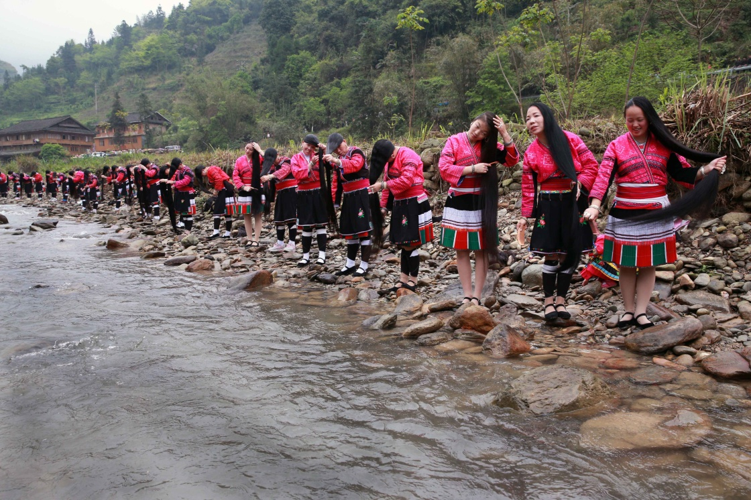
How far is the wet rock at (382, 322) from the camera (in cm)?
521.5
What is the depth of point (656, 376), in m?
3.707
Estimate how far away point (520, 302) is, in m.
5.703
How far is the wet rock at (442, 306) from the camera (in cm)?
564.1
